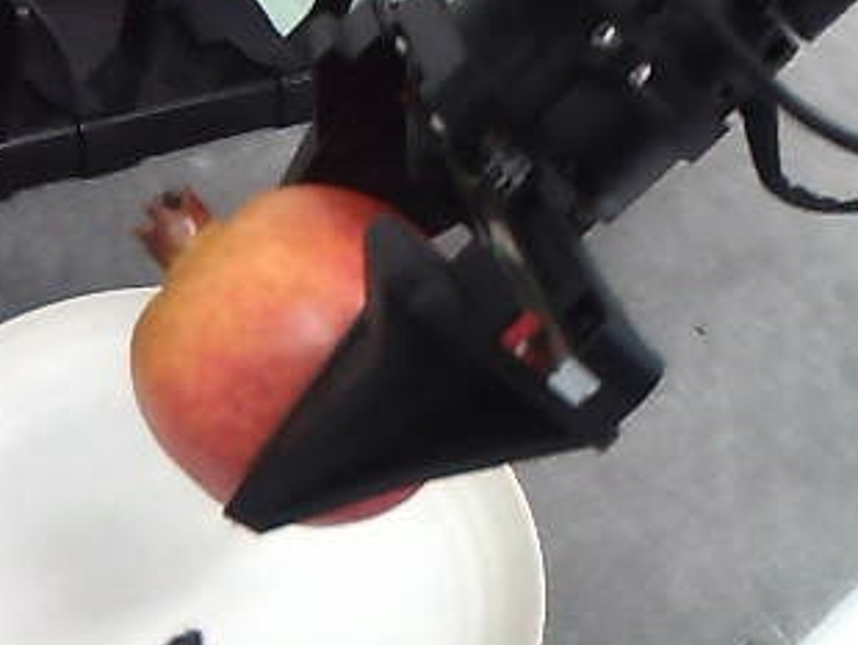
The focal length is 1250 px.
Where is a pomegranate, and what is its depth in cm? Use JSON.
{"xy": [256, 305], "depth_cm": 25.8}
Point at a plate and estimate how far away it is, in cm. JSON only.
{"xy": [29, 546], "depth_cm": 37.3}
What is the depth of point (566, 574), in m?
0.46
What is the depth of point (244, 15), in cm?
54.6
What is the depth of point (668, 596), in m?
0.47
